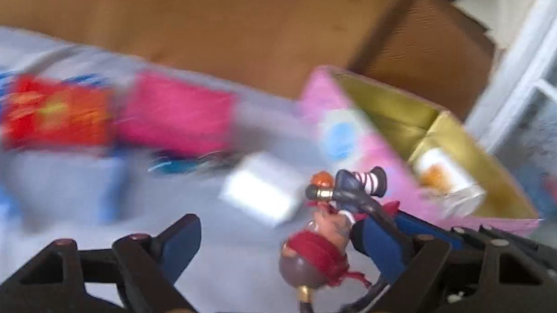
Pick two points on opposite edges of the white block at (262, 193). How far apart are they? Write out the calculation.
Actual size ~ 5.5 cm
Endpoints: (249, 216), (282, 161)
Size in the image = sqrt((282 - 249)**2 + (216 - 161)**2) = 64 px
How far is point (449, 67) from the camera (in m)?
0.551
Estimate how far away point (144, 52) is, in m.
0.421
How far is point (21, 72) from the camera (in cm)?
27.3
